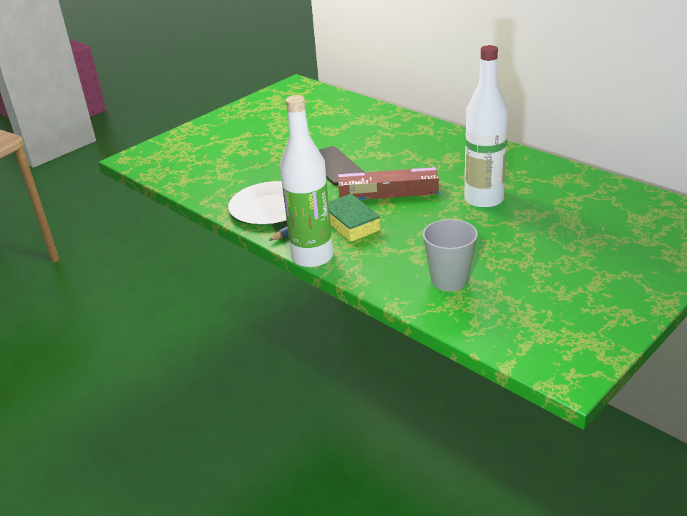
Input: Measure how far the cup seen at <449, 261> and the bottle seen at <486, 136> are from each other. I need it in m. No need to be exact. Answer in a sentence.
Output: The distance of the cup seen at <449, 261> from the bottle seen at <486, 136> is about 0.3 m.
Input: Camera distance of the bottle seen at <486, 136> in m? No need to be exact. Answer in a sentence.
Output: Looking through the camera, the bottle seen at <486, 136> is about 1.5 m away.
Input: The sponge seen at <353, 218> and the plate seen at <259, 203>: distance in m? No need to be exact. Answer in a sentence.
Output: The vector from the sponge seen at <353, 218> to the plate seen at <259, 203> has a length of 0.2 m.
